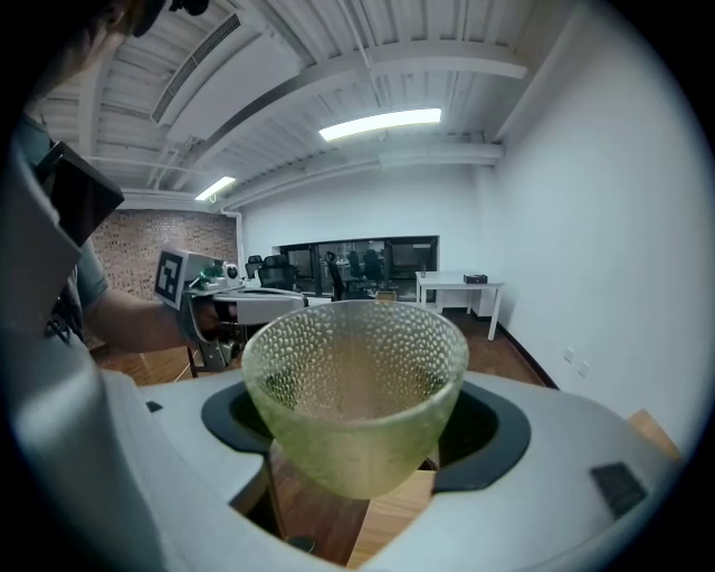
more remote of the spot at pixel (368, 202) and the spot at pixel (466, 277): spot at pixel (368, 202)
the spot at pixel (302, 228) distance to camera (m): 3.46
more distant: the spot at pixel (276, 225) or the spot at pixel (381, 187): spot at pixel (276, 225)
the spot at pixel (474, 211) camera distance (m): 2.38
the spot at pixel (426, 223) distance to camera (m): 2.70
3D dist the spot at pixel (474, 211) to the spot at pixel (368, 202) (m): 1.86
